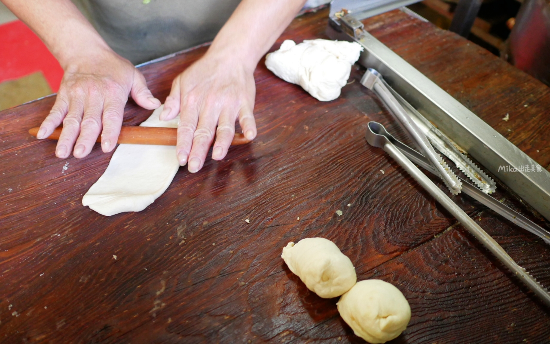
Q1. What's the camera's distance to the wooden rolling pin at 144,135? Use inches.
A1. 19.9

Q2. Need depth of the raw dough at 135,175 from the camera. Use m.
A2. 0.494

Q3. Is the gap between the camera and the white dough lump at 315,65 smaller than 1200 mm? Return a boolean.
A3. true

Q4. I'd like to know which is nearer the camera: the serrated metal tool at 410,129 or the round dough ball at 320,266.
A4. round dough ball

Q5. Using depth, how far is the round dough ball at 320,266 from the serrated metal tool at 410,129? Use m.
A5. 0.244

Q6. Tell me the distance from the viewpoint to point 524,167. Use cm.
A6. 46.6

